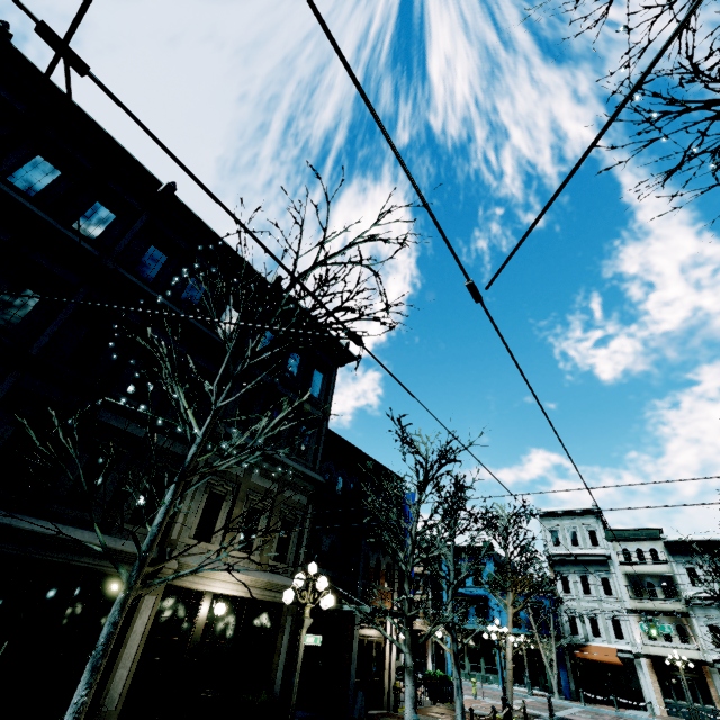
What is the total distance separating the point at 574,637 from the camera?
99.7ft

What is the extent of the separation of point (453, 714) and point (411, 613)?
9.72 meters

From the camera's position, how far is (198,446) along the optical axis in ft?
24.3

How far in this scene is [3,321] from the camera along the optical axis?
8.52 metres

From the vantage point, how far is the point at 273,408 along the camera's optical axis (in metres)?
14.3

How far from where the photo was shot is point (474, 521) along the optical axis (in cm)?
1759

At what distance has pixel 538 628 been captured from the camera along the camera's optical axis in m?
32.0

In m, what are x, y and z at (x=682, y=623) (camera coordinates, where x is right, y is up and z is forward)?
(24.57, -20.11, 27.44)

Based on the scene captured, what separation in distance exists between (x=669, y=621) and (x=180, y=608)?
36.7m

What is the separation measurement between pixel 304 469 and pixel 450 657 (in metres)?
33.0

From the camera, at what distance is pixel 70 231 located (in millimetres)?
10258

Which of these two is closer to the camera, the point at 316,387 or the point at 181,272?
the point at 181,272

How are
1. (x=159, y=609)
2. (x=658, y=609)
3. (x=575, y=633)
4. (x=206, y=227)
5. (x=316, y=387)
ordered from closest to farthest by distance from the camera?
(x=159, y=609), (x=206, y=227), (x=316, y=387), (x=658, y=609), (x=575, y=633)

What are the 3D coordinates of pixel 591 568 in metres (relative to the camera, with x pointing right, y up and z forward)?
(20.75, -18.73, 32.31)

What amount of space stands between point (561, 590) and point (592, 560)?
12.6 feet

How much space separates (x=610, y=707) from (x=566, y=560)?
9862mm

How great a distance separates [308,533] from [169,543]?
5445mm

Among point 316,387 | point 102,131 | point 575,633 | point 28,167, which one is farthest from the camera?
point 575,633

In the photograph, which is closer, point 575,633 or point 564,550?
point 575,633

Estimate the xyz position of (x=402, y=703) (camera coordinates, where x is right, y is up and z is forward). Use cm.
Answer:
(185, -1510, 1582)

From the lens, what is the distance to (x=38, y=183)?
9.96 m

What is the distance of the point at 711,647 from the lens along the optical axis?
25938mm

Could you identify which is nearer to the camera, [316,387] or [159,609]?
[159,609]
